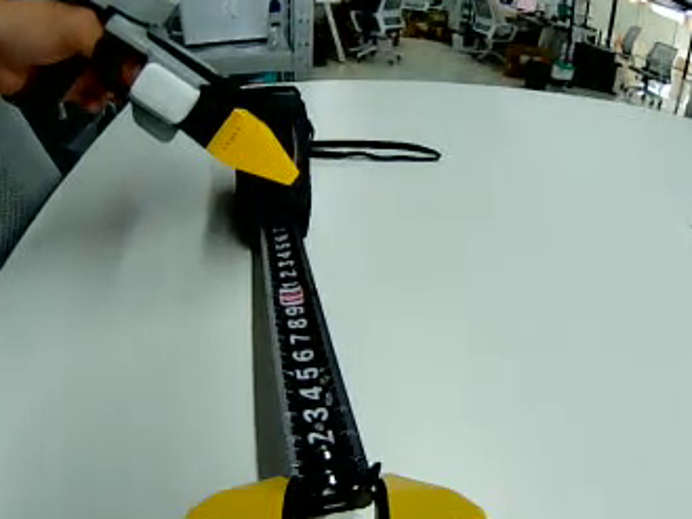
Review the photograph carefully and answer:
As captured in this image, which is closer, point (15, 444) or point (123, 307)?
point (15, 444)

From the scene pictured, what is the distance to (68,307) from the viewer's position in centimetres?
21.6

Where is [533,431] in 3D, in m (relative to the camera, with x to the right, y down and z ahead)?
(0.079, 0.073, 0.167)

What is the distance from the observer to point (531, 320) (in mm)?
223

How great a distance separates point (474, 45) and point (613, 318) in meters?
5.471

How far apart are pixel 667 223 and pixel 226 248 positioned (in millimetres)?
369

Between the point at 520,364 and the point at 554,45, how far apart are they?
5.088m

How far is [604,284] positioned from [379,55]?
4.646 meters

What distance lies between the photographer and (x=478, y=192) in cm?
34.2

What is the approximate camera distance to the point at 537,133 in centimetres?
48.3

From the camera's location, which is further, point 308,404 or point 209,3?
point 209,3

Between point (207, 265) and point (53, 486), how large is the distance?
0.152 m

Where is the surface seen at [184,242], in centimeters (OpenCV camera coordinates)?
(-10.3, -1.1, 27.1)

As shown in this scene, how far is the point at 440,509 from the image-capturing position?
0.083 meters

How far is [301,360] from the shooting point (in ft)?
0.500

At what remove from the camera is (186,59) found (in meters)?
0.257

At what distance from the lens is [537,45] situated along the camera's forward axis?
4234 mm

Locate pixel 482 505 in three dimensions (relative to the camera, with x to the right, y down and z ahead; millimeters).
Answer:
(51, 90, 140)

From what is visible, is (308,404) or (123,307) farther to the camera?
(123,307)

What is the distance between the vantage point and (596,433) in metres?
0.163

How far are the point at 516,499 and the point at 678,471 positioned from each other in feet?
0.279

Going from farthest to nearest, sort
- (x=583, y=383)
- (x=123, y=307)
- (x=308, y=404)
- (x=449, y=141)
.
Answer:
(x=449, y=141) → (x=123, y=307) → (x=583, y=383) → (x=308, y=404)

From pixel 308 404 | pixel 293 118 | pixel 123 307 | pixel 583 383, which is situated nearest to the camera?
pixel 308 404
